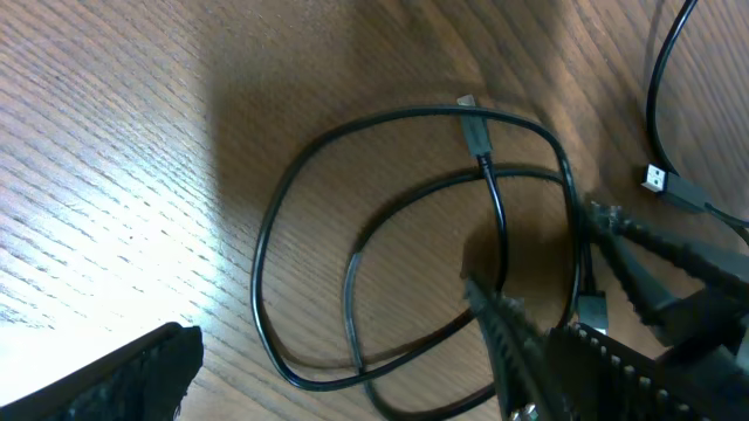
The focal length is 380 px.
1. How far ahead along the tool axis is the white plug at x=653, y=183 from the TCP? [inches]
5.1 in.
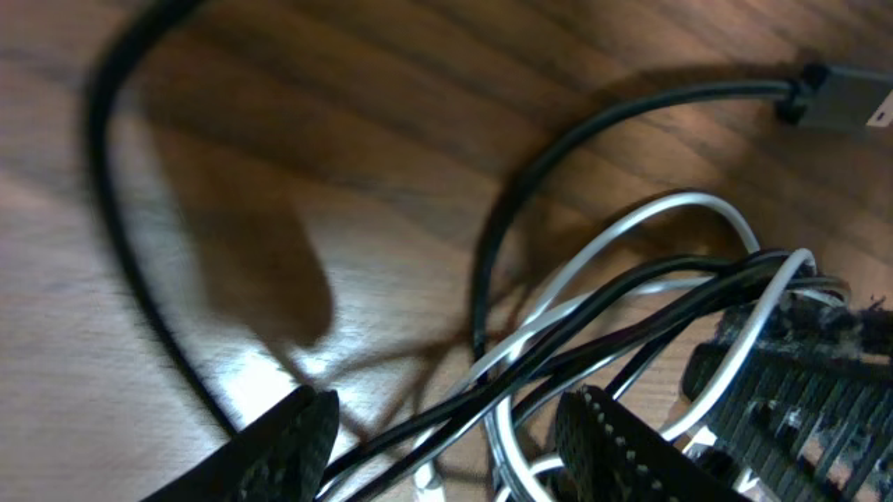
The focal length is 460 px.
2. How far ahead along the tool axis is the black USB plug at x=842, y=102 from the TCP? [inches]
2.4 in.
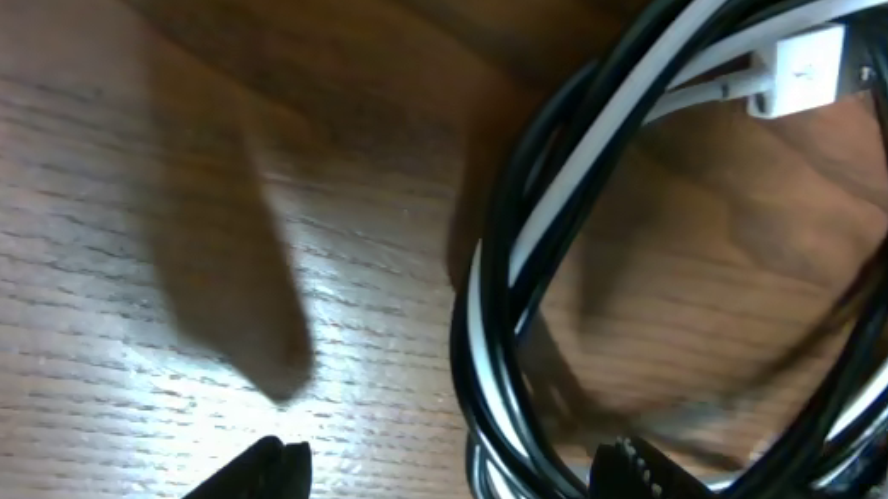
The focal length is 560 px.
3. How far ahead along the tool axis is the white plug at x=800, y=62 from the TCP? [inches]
1.1 in.
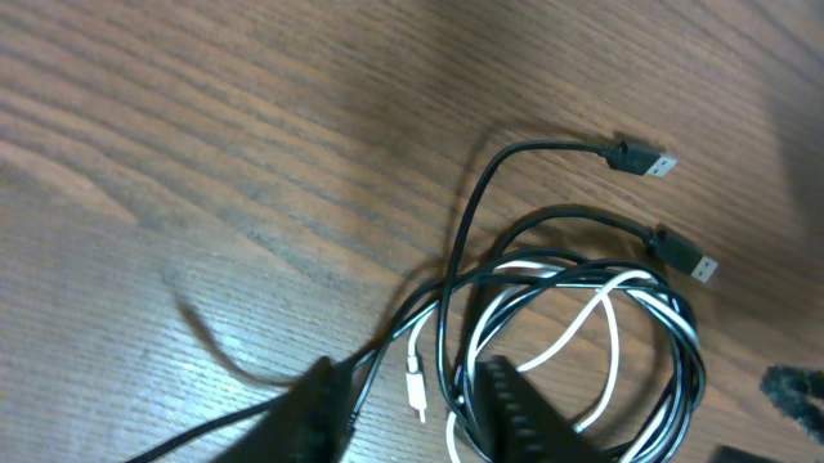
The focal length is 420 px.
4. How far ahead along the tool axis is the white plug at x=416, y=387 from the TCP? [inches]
3.2 in.
